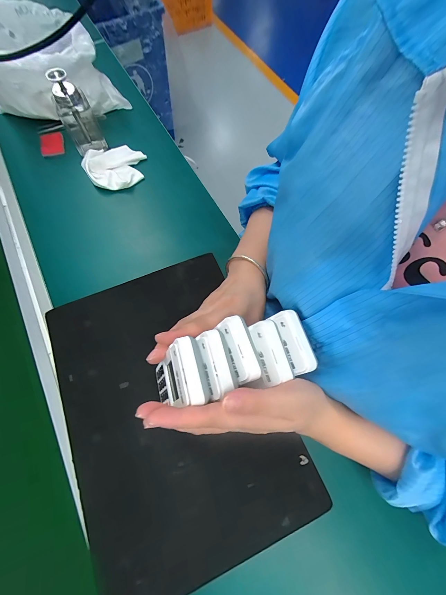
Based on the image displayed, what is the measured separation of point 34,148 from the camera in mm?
458

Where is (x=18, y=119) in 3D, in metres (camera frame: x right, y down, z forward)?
(-0.397, -0.345, 0.488)

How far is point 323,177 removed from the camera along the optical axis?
0.218 metres

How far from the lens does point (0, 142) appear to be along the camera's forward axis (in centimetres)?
45.4

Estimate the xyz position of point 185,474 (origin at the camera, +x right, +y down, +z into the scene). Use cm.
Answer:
(-4.3, 20.0, 28.4)

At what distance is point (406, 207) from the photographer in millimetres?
161

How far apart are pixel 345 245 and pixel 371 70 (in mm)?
120

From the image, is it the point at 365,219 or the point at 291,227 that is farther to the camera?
the point at 291,227

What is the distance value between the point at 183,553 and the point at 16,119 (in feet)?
2.432

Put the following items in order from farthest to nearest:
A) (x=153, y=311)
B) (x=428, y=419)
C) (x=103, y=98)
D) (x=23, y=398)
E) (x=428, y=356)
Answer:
(x=23, y=398) > (x=103, y=98) > (x=153, y=311) > (x=428, y=419) > (x=428, y=356)

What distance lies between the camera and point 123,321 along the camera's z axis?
0.347 metres

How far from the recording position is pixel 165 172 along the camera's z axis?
468 millimetres

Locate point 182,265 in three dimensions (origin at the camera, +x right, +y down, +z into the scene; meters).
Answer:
(-0.061, -0.049, 0.380)

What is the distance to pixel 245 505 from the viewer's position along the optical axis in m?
0.276

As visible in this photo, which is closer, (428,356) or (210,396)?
(428,356)

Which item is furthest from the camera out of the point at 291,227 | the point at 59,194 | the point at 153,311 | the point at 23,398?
the point at 23,398

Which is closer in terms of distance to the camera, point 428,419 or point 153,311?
point 428,419

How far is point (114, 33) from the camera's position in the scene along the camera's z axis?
0.920m

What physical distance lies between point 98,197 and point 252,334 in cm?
37.6

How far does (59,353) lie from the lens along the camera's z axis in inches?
12.72

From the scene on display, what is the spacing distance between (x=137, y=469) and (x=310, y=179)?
0.354 metres

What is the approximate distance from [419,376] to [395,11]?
220mm

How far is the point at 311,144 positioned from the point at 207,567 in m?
0.419
